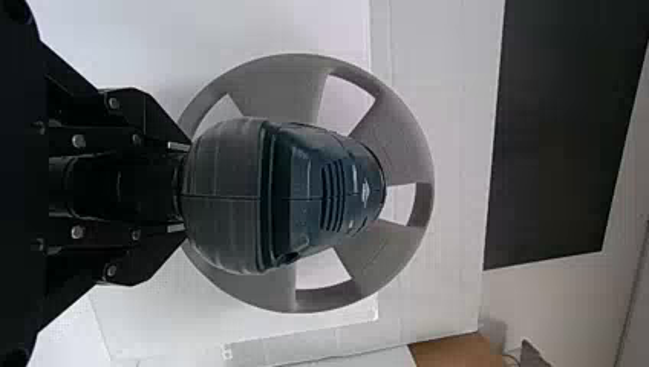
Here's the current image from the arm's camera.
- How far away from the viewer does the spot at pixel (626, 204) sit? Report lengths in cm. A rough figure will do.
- 137 cm
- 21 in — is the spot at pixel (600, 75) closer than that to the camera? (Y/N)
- N
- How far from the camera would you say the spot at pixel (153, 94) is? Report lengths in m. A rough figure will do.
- 0.38 m
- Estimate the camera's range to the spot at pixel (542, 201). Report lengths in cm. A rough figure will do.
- 128 cm
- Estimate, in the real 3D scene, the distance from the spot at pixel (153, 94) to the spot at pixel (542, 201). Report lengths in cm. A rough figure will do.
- 140 cm
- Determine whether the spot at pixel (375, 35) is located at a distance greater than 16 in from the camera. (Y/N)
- Y
